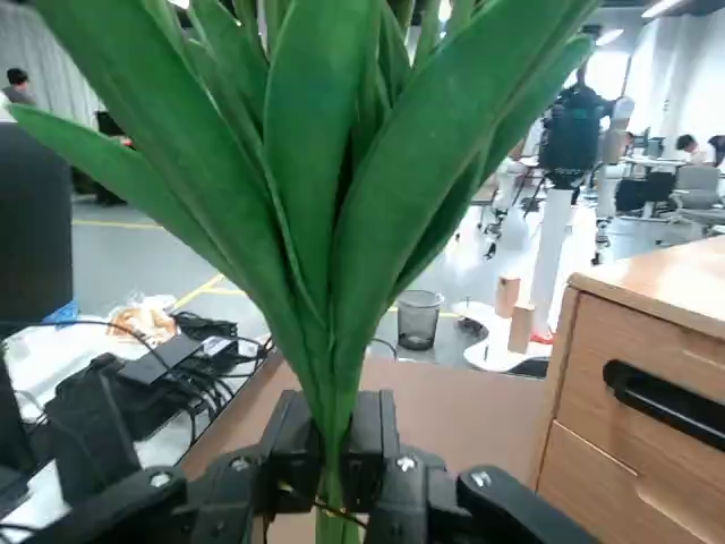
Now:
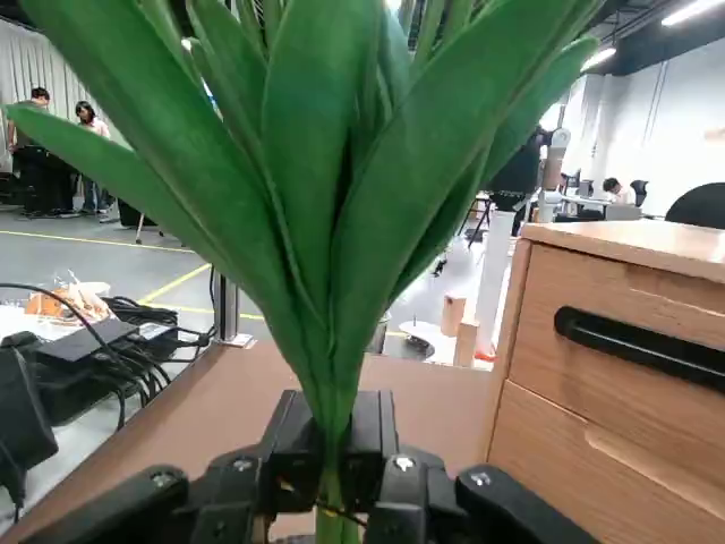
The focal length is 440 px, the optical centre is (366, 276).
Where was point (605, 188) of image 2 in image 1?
[678, 147]
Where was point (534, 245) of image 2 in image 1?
[581, 294]
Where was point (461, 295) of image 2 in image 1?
[515, 274]
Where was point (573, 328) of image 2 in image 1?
[623, 389]
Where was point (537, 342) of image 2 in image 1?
[585, 390]
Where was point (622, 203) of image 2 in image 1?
[698, 163]
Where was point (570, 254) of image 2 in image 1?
[619, 308]
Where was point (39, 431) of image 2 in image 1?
[123, 450]
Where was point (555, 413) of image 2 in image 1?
[604, 461]
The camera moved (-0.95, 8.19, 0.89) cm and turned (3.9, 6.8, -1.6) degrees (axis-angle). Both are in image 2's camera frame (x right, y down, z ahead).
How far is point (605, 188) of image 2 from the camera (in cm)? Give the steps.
In image 1: (678, 147)
Lens distortion: small
With the camera's turn undone = (678, 147) rotated by (-3.9, -6.8, 1.6) degrees = (604, 194)
Parallax in y = 194 − 188 = 6 px, too small to triangulate
Estimated depth ≈ 653.2 cm
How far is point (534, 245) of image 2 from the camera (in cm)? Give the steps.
In image 1: (581, 294)
Lens distortion: small
With the camera's turn undone = (581, 294) rotated by (-3.9, -6.8, 1.6) degrees = (520, 328)
Parallax in y = 328 − 245 = 83 px
Pixels from centre = 328 − 276 = 52 px
Depth = (focal length × move down − pixels from centre × move ahead) / parallax = (440 × 8.19 − 52 × 0.89) / 83 = (3603.6 − 46.28) / 83 = 3557.32 / 83 = 42.9 cm
